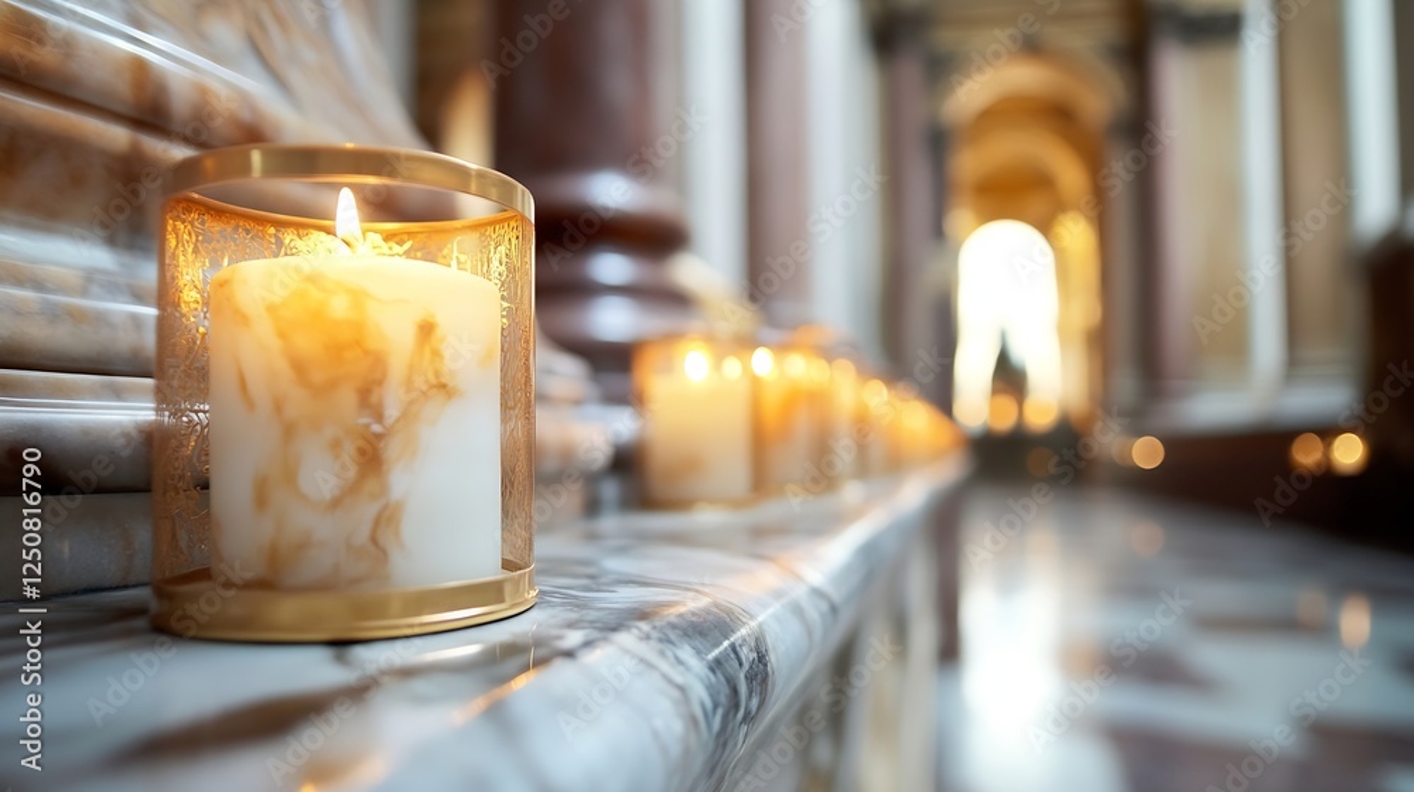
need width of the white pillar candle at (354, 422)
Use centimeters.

Around 7.8 centimetres

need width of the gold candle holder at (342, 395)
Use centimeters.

Around 10.2 centimetres

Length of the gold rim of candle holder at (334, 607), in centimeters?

Around 10.2 centimetres

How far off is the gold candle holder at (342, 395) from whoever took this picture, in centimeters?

Around 39.3 centimetres

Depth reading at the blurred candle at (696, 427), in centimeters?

Around 80.1 centimetres

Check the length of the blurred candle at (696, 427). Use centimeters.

Around 8.8 centimetres

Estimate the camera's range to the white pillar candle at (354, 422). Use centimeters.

Around 39.4 centimetres

